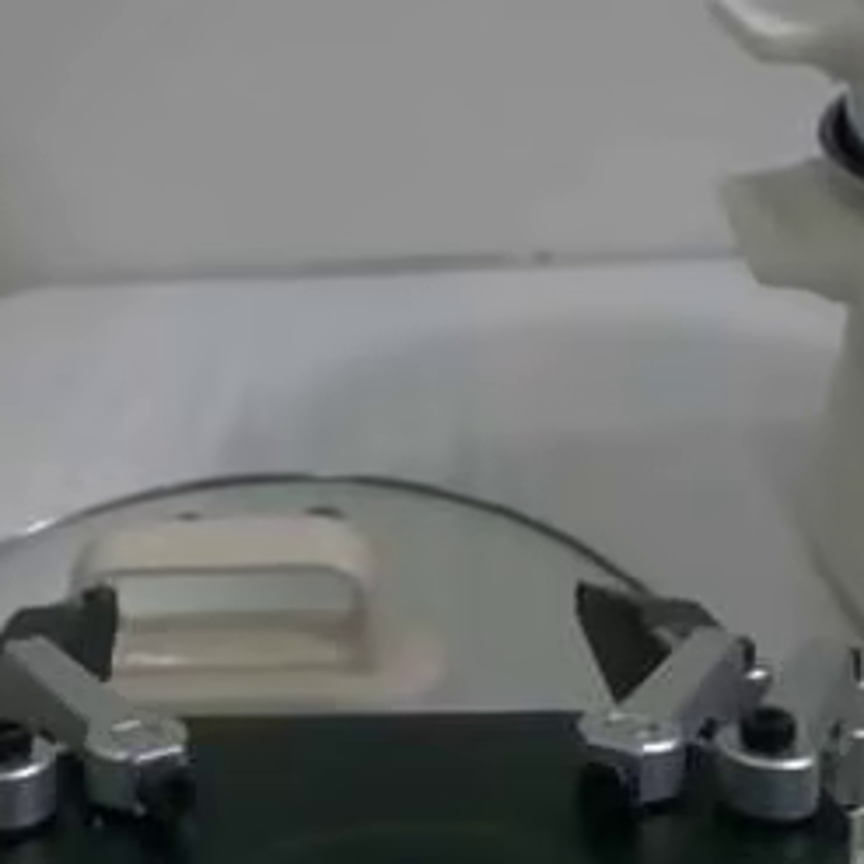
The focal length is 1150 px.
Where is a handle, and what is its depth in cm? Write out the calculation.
Location: (820, 243)
Endpoints: (781, 286), (858, 199)
Span in the image = sqrt((858 - 781)^2 + (286 - 199)^2) = 116 px
Physical span ≈ 3.3 cm
Depth = focal length * physical span / span in the image = 1150 * 3.3 / 116 = 32.7 cm
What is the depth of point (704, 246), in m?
0.667
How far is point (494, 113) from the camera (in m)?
0.654
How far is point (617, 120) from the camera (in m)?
0.647
